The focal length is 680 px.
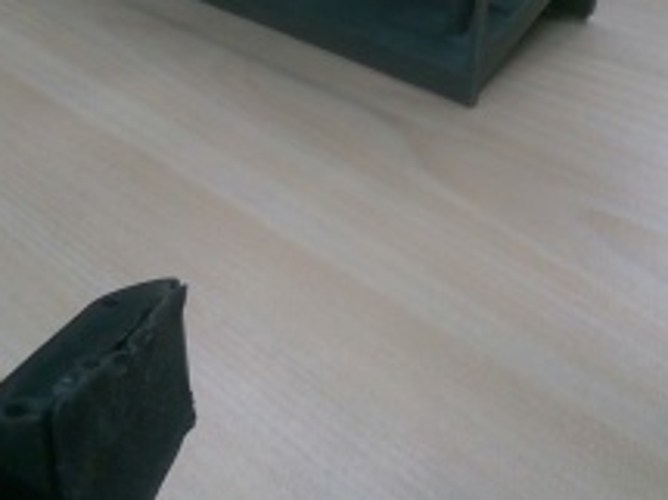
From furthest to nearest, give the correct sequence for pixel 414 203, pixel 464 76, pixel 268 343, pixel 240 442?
pixel 464 76
pixel 414 203
pixel 268 343
pixel 240 442

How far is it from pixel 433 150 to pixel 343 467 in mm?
122

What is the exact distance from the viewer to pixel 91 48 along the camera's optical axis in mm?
307

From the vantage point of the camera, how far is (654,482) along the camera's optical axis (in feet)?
0.458

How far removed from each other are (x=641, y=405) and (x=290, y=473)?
8.3 centimetres

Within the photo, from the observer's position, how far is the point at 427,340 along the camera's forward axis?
0.565 ft

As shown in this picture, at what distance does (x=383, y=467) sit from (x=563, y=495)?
0.039 metres

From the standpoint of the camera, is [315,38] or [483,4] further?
[315,38]

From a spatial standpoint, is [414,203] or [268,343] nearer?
[268,343]

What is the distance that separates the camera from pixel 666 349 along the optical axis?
0.537 feet

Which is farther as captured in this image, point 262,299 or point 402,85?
point 402,85

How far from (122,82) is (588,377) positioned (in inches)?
8.52

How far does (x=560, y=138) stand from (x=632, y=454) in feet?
0.405

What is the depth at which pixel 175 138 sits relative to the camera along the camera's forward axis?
25.0 centimetres

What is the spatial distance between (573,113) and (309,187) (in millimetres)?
102

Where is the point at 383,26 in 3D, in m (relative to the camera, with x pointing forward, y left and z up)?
(0.269, -0.020, 0.088)

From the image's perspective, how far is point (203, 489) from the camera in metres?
0.148

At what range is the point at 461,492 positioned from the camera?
14.2 cm

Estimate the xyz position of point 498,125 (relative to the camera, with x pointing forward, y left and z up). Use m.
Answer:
(0.241, -0.060, 0.045)

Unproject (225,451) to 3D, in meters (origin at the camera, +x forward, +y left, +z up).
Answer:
(0.154, 0.024, -0.046)

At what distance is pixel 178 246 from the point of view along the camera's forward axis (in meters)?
0.206

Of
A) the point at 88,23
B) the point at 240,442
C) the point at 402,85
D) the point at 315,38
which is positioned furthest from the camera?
the point at 88,23

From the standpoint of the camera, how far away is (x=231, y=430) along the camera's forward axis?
0.158 meters
